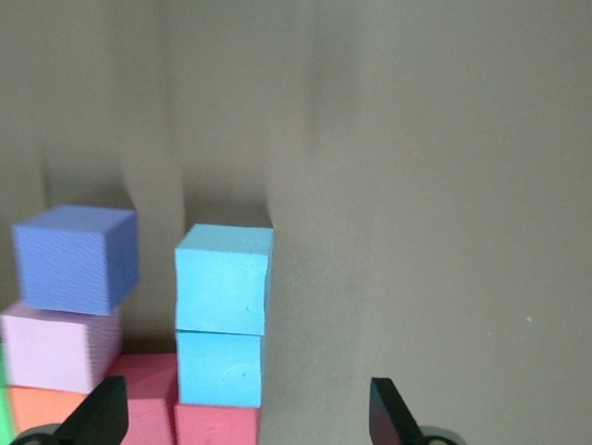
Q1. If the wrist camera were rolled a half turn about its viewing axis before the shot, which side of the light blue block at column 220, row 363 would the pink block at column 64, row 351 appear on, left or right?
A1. Right

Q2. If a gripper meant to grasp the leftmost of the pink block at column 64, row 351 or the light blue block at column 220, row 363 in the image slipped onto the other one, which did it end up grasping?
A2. The light blue block

